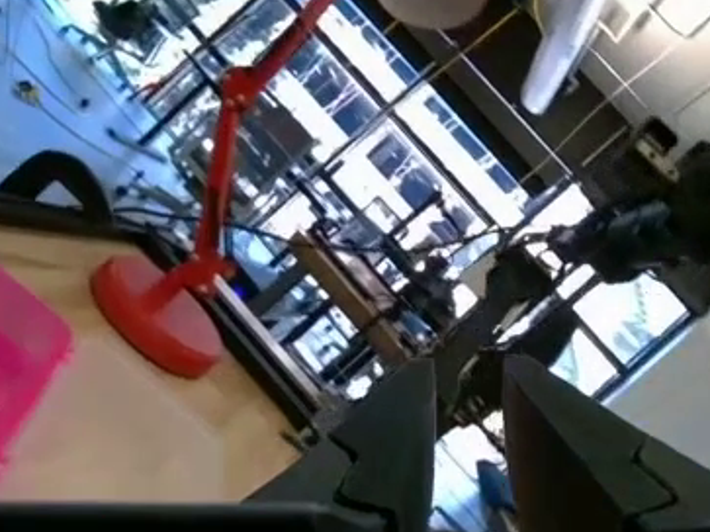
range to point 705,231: 18.4 in.
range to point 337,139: 164.7 in.
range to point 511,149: 166.9 in.
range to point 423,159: 163.2 in.
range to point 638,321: 152.7 in.
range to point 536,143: 165.8 in.
